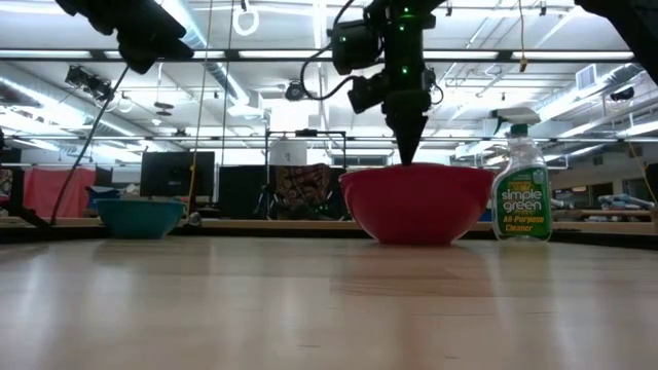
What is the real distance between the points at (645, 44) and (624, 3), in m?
0.06
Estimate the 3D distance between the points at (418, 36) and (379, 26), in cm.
5.9
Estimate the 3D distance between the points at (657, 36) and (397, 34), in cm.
29.9
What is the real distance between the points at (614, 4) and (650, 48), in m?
0.07
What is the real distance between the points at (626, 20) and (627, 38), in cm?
2.4
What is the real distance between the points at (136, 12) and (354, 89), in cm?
26.9
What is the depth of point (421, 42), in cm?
47.9
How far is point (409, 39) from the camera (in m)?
0.47
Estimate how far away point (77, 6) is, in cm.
35.9
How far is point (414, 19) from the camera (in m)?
0.47
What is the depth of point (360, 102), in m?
0.49
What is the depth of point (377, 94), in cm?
48.3
